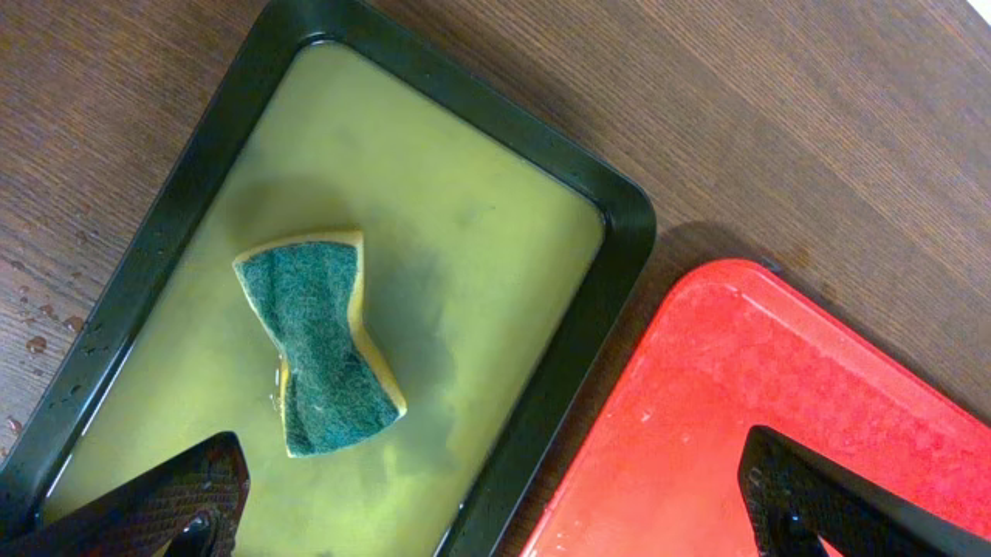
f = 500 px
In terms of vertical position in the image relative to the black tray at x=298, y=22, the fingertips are further down.
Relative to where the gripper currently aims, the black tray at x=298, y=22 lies 3.3 in left and 3.0 in up.
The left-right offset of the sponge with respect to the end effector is 3.2 in left.
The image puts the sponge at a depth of 8.2 in.
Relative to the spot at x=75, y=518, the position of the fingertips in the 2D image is higher.
